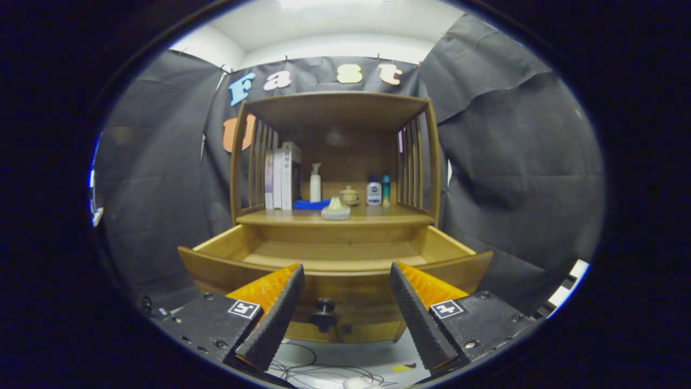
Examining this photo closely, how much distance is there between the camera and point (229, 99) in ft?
3.00

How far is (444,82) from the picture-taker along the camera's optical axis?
0.73 metres

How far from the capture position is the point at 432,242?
1.209 feet

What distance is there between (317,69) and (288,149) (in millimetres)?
1037

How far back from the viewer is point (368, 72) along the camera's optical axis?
100.1 centimetres

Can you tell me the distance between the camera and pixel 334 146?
727 mm

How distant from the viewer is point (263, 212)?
1.673ft

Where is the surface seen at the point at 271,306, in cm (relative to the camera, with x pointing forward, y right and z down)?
(7.2, -4.5, 7.1)

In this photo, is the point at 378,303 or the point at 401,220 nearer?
the point at 378,303

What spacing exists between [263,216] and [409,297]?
1.509ft

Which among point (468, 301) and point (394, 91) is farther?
point (394, 91)

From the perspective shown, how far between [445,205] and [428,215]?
678 mm

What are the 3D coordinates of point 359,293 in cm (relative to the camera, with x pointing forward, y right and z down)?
(17.5, 1.1, 12.9)

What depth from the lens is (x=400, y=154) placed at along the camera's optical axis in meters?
0.68

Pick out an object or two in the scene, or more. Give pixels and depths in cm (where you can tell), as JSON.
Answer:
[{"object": "countertop", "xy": [378, 216]}, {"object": "bottles", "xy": [378, 190], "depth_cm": 70.5}, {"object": "drawer", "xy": [334, 259], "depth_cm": 42.8}]

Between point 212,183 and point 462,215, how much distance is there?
5.414 ft

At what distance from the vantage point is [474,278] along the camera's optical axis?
0.581 feet

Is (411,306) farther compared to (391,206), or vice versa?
(391,206)
